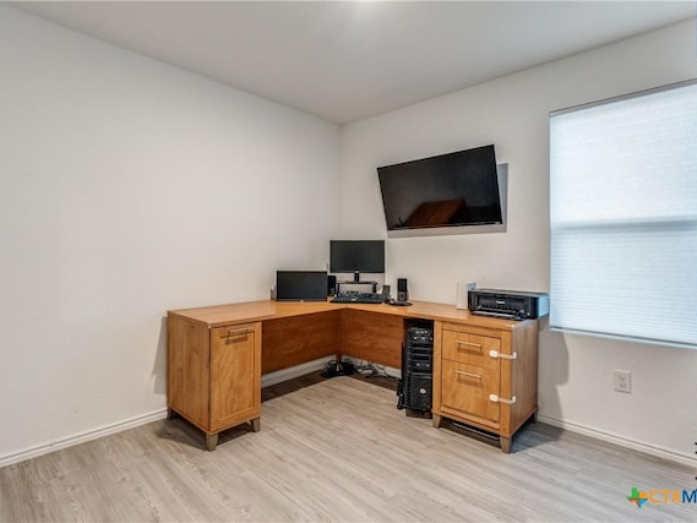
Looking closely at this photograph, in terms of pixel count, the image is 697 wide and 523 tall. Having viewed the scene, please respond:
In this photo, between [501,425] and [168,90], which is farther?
[168,90]

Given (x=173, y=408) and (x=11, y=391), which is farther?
(x=173, y=408)

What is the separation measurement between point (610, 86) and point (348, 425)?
2.71 meters

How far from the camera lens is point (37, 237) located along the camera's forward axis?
2.00 metres

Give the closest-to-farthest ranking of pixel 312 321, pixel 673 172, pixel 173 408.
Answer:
1. pixel 673 172
2. pixel 173 408
3. pixel 312 321

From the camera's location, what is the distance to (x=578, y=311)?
2.42m

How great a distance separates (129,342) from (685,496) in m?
3.16

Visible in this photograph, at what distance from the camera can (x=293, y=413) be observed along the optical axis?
103 inches

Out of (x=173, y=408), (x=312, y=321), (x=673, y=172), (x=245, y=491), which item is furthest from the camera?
(x=312, y=321)

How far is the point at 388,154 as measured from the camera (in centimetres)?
343

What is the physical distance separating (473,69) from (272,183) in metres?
1.80

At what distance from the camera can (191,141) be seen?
2.67 meters

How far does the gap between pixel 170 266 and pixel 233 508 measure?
1.59m

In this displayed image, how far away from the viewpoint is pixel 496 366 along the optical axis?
2.18 m

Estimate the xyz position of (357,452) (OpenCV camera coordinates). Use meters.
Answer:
(0.05, 1.11, 2.12)

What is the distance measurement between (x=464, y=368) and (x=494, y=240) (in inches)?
40.5

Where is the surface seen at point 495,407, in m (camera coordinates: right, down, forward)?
(0.87, 0.87, 2.19)

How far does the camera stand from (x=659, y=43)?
2.13 meters

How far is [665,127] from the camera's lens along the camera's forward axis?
2.11m

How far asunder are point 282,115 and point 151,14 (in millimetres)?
1371

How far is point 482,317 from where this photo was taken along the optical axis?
2367 mm

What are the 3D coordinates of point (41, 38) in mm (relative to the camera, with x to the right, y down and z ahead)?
(-1736, -1258, 2015)

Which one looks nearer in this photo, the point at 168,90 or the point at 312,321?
the point at 168,90
